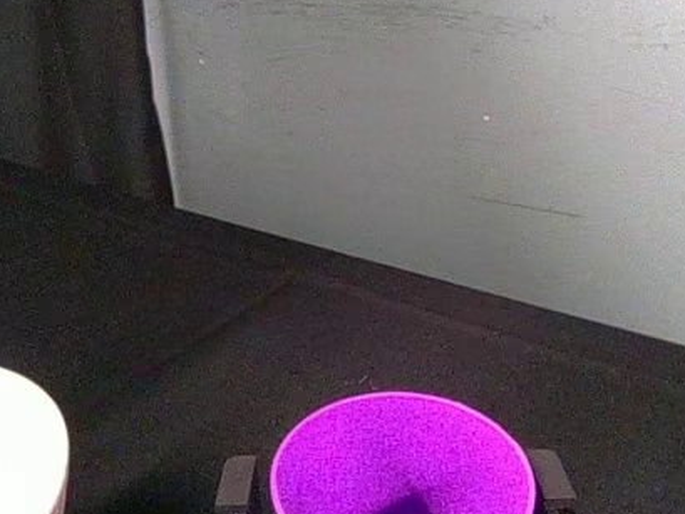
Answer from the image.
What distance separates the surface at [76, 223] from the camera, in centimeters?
52.2

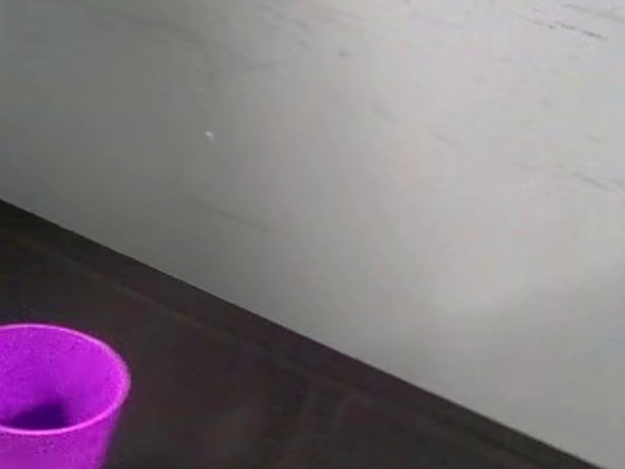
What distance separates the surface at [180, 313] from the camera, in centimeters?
42.7

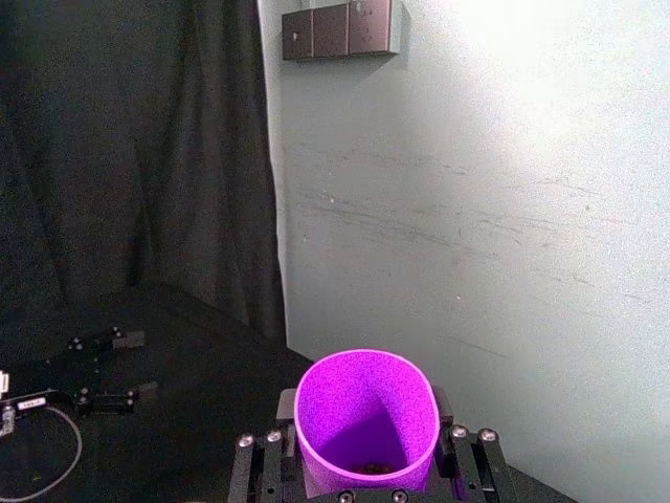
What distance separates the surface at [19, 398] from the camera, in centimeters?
38.3

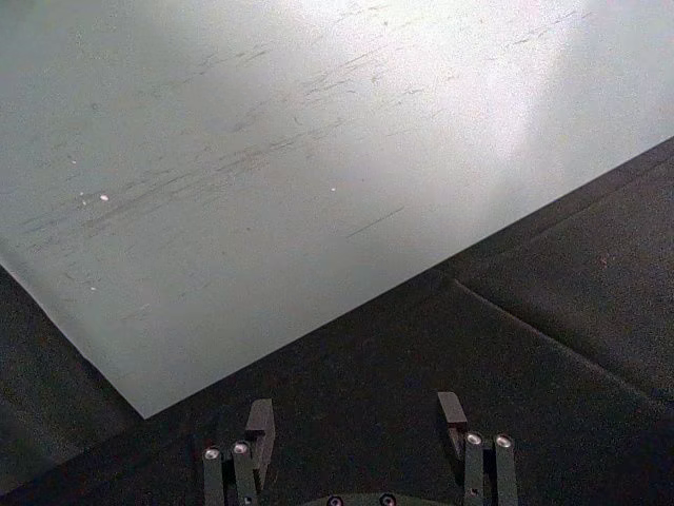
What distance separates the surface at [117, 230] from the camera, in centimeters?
60.7

